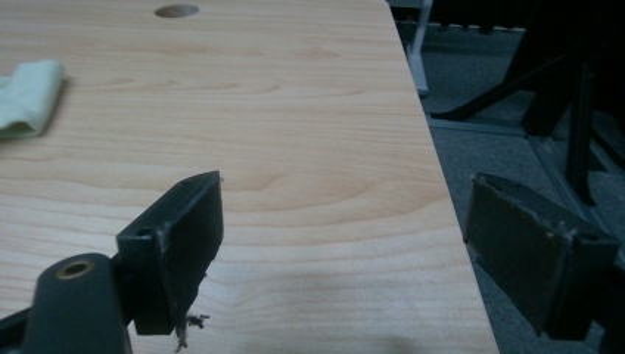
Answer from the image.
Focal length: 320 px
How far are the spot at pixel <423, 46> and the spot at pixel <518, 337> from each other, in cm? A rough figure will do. 161 centimetres.
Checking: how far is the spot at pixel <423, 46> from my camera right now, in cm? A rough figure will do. 188 centimetres.
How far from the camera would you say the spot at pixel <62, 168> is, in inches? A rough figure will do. 7 inches.
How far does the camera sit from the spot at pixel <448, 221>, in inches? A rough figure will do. 6 inches.
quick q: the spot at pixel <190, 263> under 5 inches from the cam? Yes.
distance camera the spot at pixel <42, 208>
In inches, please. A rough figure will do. 6 inches.
